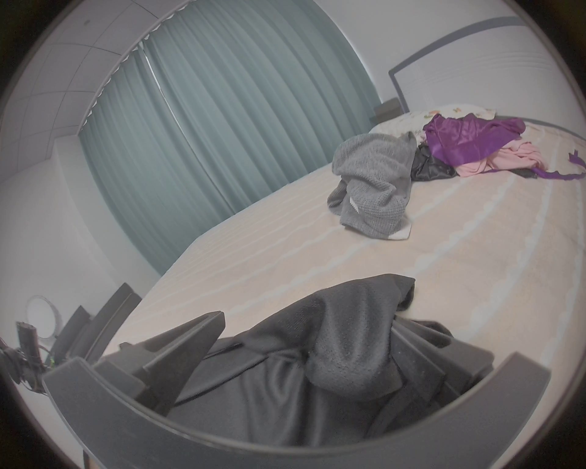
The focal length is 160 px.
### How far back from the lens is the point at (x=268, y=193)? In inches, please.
54.9 inches.

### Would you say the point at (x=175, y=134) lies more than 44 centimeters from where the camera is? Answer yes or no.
Yes.

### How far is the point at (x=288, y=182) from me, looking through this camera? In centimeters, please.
135.2 centimeters.

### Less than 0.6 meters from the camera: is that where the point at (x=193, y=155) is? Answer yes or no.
No.

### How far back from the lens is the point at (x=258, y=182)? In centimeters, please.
134.6 centimeters.

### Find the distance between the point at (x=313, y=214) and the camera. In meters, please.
0.378 meters.

